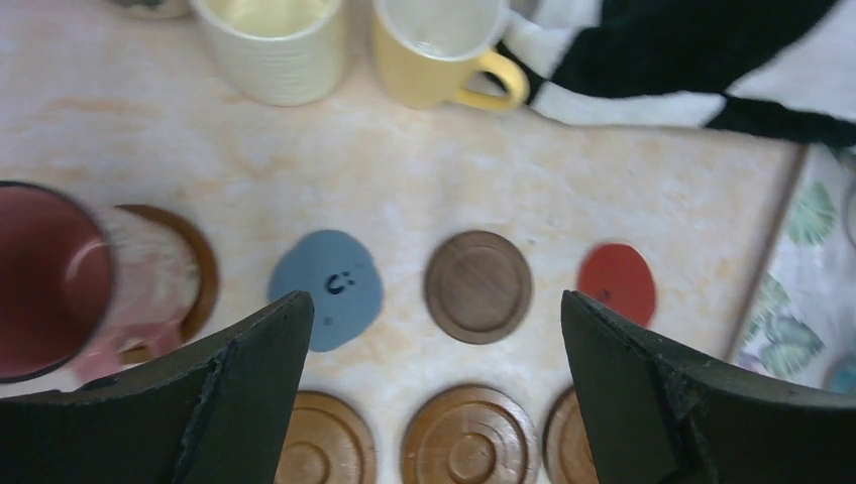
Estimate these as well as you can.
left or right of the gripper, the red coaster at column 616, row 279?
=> Right.
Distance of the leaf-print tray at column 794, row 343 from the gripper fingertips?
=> ~16.7 inches.
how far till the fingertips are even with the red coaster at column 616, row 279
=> ~5.4 inches.
